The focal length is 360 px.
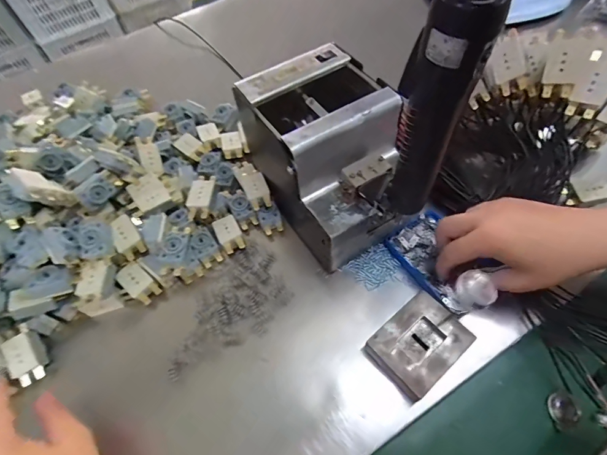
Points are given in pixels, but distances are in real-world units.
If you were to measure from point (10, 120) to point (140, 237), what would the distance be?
13.23 inches

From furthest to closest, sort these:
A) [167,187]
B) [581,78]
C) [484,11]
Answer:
[167,187]
[581,78]
[484,11]

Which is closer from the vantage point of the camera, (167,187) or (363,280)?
(363,280)

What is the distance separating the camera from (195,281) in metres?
0.405

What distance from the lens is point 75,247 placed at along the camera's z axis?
36.7 cm

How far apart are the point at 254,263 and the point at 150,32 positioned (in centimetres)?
63.5

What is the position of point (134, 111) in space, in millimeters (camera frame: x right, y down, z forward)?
(-262, -180, 551)

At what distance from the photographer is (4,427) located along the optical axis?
266 mm

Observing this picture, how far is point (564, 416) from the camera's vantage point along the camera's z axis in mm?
323

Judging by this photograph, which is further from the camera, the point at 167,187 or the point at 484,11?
the point at 167,187

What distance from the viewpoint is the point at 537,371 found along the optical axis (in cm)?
34.5

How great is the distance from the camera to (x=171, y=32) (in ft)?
2.413

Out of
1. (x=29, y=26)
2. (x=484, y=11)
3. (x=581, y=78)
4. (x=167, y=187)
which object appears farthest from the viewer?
(x=29, y=26)

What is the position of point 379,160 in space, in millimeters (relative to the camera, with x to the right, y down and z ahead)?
(74, -66, 348)

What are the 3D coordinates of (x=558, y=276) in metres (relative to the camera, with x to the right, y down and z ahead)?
(0.223, 0.043, 0.312)

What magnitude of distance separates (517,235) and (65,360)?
0.466 metres

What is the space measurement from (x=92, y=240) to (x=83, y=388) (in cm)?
15.9

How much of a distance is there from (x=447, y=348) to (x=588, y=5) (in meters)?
0.737

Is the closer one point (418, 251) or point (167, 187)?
point (418, 251)

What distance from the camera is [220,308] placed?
0.381 metres

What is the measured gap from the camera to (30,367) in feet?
1.169

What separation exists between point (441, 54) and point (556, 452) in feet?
1.240

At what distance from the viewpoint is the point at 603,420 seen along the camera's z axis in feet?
0.885
